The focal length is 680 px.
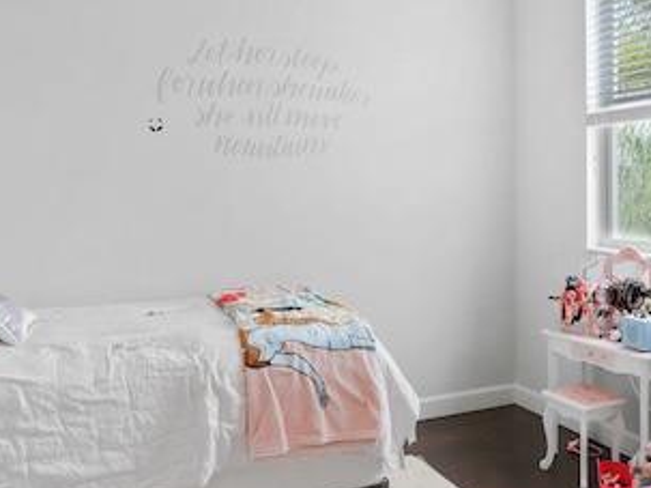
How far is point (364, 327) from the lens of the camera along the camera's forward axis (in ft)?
7.92

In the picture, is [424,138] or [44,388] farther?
[424,138]

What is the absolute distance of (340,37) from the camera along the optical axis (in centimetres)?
335

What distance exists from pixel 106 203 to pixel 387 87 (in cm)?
151

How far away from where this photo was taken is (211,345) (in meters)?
2.23

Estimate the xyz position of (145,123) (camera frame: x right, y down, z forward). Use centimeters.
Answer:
(-80, -54, 302)

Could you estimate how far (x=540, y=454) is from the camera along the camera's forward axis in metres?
3.20

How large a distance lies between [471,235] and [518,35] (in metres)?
1.17

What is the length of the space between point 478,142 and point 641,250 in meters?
1.06

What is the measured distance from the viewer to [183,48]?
3052 millimetres

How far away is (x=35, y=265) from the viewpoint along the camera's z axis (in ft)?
9.50

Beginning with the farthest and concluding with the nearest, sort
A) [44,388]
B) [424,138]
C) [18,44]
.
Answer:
[424,138]
[18,44]
[44,388]

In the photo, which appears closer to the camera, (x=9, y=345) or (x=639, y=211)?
(x=9, y=345)

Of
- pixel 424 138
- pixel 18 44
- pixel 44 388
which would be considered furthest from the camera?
pixel 424 138

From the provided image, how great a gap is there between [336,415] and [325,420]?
45 mm

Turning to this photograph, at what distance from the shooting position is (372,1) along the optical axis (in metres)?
3.40

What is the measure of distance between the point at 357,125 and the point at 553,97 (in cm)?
106

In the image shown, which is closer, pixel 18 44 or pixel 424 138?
pixel 18 44

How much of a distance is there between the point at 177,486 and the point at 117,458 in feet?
0.66

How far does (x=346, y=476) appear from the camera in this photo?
2.43m

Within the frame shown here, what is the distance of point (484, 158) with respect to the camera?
373 cm

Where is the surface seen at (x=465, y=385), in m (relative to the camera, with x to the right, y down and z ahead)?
(0.78, 0.77, 3.78)

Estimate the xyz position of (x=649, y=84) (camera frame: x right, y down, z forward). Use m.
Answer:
(1.49, -0.73, 2.97)
